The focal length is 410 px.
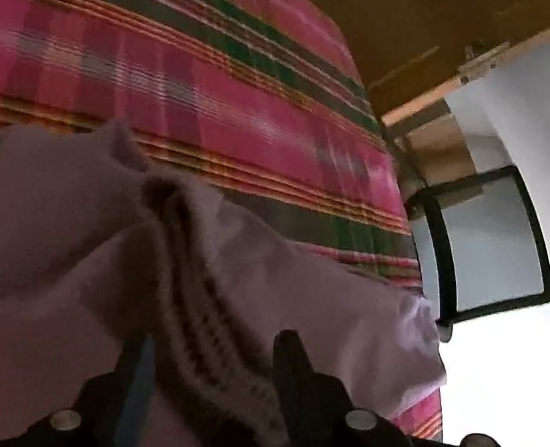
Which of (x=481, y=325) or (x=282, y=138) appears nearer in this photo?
(x=282, y=138)

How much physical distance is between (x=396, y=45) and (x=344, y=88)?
75.7 cm

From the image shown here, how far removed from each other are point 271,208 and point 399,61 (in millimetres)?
1025

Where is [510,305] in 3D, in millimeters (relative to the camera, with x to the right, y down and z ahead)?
(625, 206, 933)

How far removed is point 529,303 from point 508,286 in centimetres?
8.2

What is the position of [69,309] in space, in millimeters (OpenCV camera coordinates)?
(-95, 40, 171)

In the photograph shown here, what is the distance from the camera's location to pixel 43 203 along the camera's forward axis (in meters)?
0.18

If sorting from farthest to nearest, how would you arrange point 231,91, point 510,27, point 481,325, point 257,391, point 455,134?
point 455,134, point 481,325, point 510,27, point 231,91, point 257,391

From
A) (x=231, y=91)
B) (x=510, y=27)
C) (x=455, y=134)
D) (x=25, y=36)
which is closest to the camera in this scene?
(x=25, y=36)

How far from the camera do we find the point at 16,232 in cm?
17.1

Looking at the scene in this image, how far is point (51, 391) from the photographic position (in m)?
0.15

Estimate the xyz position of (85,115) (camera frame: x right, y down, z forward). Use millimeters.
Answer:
(-125, -74, 248)

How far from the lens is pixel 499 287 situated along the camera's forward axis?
3.249 ft

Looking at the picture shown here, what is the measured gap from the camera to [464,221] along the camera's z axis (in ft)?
3.85

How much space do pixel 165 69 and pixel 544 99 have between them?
4.190 ft

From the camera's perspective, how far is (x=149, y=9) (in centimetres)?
33.6

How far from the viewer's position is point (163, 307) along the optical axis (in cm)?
19.2

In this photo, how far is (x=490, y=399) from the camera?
103.8 cm

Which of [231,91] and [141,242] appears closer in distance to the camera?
[141,242]

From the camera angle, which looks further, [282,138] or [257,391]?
[282,138]

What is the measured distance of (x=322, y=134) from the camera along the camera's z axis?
48.8cm

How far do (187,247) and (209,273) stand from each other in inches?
0.69

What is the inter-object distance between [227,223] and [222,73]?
177mm
